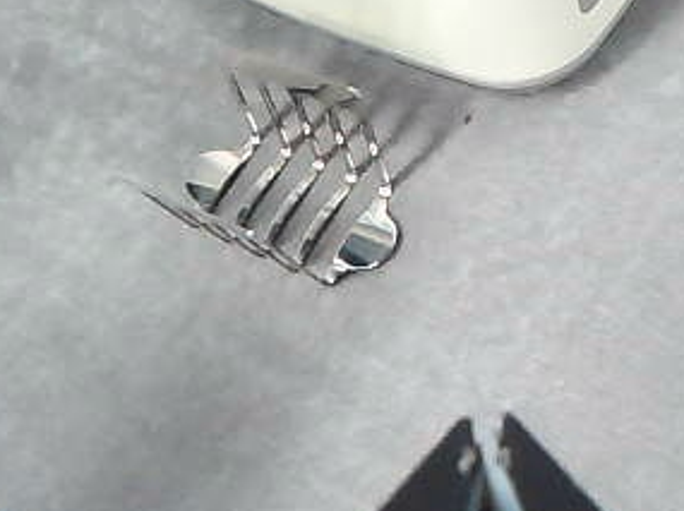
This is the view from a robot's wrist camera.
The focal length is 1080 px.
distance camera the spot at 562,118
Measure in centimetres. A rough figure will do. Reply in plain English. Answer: In this image, the depth of the spot at 562,118 is roughly 47 cm.
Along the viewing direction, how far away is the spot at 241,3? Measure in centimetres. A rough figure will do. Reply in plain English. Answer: Seen from the camera, the spot at 241,3 lies at a depth of 56 cm.
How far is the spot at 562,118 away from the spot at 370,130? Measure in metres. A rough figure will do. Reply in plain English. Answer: The spot at 370,130 lies at a distance from the spot at 562,118 of about 0.09 m.
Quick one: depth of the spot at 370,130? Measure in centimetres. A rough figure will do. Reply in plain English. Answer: The spot at 370,130 sits 50 cm from the camera.
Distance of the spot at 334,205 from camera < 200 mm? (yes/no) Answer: No
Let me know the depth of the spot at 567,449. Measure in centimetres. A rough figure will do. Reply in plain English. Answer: Along the camera's viewing axis, the spot at 567,449 is 41 cm out.
